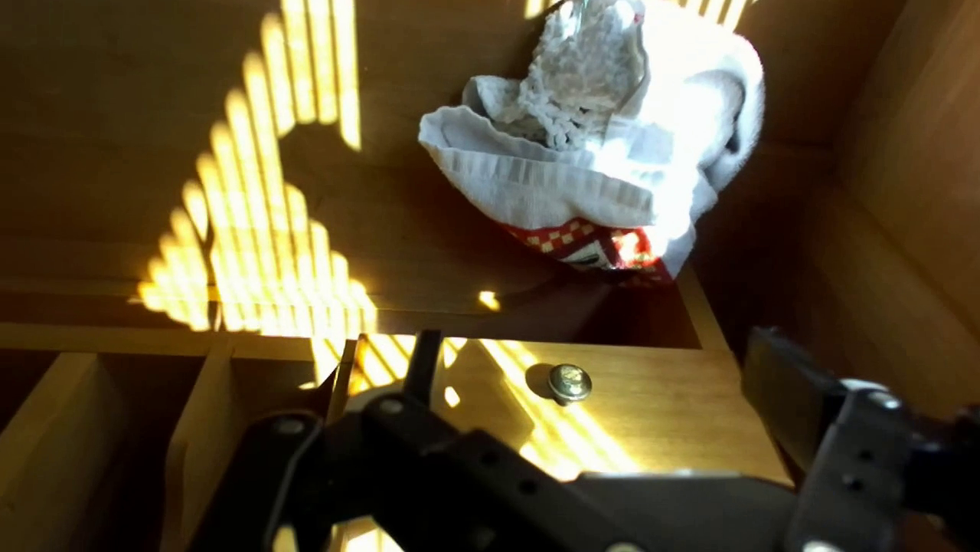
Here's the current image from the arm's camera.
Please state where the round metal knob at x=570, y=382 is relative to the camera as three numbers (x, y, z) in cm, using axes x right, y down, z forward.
3.7, 4.9, 27.1
